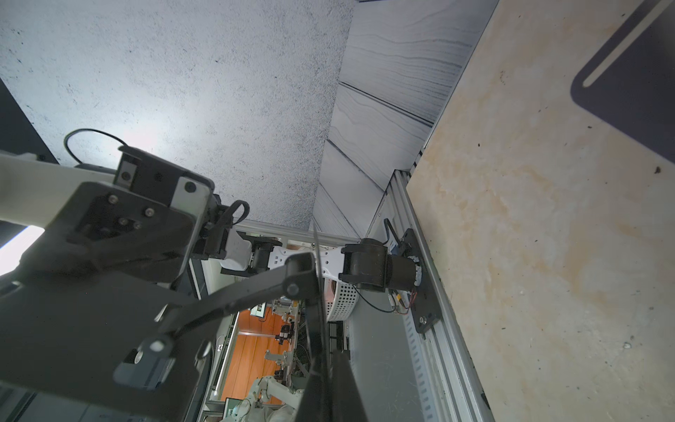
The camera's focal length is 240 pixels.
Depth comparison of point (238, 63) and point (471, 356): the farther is point (238, 63).
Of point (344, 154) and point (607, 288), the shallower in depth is point (607, 288).
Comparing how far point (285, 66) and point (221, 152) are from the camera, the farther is point (221, 152).
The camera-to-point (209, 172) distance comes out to 25.8 in.
